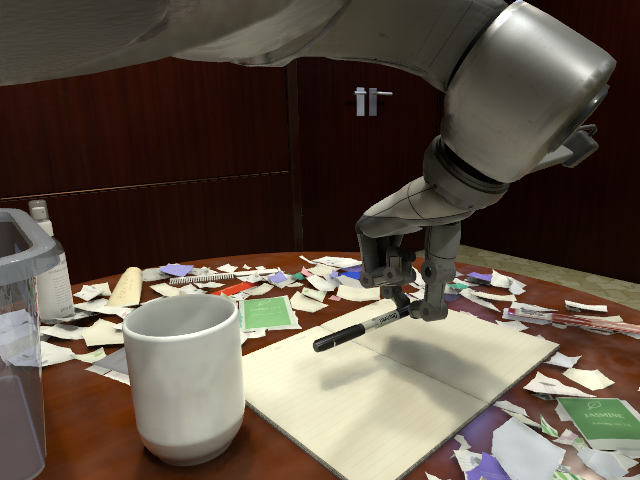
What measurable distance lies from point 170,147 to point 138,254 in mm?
373

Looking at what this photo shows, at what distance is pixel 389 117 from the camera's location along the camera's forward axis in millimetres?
3086

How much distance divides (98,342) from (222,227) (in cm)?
120.1

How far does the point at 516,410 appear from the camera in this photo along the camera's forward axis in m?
0.361

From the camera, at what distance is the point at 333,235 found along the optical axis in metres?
2.971

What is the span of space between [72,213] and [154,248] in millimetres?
274

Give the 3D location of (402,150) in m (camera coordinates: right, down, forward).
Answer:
(0.588, -0.638, 3.221)

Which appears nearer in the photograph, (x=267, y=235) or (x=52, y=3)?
(x=52, y=3)

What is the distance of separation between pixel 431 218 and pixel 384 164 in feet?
9.396

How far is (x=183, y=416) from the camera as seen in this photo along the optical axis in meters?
0.289

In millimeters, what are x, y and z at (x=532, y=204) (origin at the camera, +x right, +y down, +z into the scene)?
(1495, -250, 3181)

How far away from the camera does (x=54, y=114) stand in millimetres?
1295

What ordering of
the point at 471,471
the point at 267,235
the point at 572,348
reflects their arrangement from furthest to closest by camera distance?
the point at 267,235 → the point at 572,348 → the point at 471,471

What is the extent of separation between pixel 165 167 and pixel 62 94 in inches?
14.00

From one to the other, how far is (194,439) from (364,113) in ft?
9.314

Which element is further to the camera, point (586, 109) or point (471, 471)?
point (471, 471)

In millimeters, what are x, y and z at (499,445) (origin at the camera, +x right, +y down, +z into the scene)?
(127, 146, 321)

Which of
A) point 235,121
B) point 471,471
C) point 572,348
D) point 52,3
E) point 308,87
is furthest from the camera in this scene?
point 308,87

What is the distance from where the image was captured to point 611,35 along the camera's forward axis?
263.3cm

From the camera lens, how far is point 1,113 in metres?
1.221

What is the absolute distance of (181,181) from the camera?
1.550 meters

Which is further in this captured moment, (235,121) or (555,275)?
(555,275)

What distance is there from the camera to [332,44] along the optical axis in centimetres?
15.2
